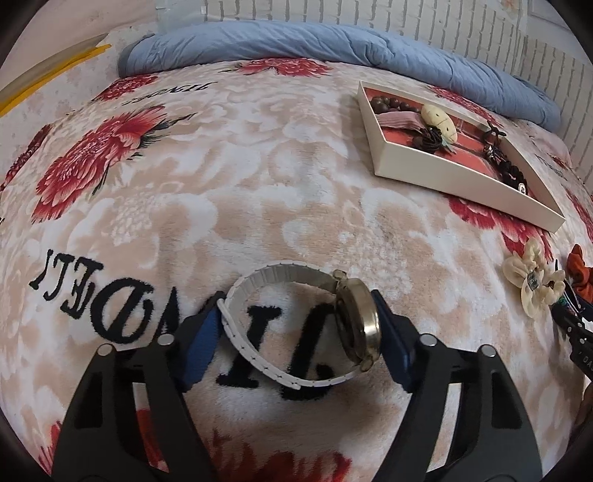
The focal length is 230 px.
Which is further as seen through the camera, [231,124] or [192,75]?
[192,75]

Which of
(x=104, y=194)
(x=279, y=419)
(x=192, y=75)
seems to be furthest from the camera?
(x=192, y=75)

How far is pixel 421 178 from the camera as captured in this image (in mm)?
178

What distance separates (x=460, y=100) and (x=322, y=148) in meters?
0.696

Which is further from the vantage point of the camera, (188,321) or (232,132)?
(232,132)

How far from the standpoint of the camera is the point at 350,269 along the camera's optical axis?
0.442ft

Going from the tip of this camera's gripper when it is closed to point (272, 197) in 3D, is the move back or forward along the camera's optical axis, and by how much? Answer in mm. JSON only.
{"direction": "forward", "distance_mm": 36}

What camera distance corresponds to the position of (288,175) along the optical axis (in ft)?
0.598

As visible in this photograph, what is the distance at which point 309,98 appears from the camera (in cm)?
29.8

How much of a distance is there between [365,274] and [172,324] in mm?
116

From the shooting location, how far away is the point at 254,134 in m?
0.225

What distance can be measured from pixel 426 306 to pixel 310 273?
77 mm

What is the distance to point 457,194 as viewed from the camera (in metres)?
0.180

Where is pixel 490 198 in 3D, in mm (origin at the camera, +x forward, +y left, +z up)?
(170, -200, 39)

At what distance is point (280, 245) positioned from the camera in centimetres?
14.2

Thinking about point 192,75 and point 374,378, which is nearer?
point 374,378

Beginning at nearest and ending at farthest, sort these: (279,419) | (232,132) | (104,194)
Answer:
(279,419) < (104,194) < (232,132)

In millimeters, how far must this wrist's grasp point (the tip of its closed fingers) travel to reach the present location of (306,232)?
42

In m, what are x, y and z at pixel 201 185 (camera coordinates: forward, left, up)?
(0.172, 0.078, 0.041)

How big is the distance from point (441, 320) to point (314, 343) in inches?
3.17

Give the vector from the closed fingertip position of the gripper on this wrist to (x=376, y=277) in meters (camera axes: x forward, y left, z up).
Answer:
(0.002, -0.049, 0.010)

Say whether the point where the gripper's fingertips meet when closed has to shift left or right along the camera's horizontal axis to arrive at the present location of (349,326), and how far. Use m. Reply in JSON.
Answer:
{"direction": "right", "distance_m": 0.024}

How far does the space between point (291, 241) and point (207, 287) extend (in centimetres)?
5.8

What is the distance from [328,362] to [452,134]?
293 millimetres

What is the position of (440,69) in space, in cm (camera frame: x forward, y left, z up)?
(51.6, -50.4, 58.3)

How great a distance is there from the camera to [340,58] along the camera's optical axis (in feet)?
1.849

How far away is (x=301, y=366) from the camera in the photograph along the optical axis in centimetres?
10.2
